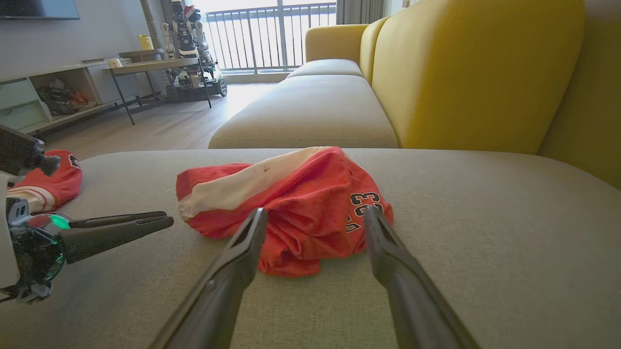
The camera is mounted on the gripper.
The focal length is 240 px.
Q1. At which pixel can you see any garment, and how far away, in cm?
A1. [291, 203], 20.0 cm

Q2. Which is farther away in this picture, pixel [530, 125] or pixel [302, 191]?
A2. pixel [530, 125]

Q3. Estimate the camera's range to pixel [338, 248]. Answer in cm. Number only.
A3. 20.9

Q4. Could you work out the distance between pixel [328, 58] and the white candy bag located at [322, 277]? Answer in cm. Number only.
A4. not visible

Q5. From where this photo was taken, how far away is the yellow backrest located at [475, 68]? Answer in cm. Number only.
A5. 50.7

